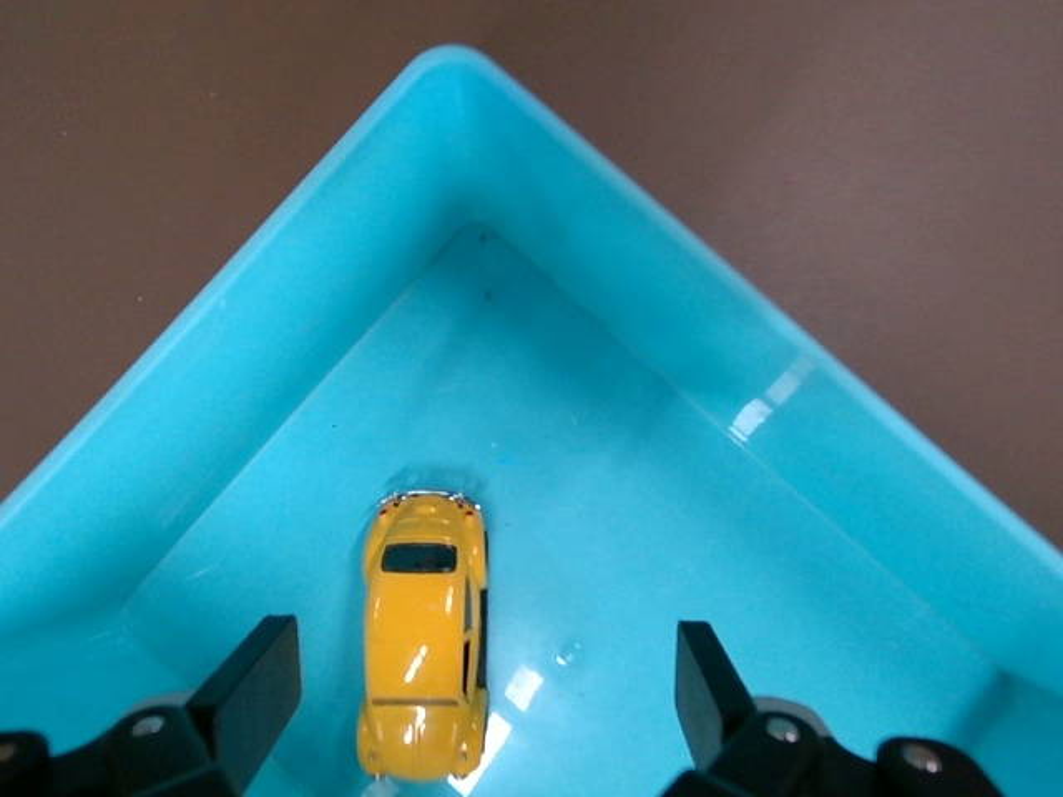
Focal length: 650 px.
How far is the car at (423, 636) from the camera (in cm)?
23.6
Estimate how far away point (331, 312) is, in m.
0.228
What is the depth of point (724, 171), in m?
0.273
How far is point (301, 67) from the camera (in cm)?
27.3
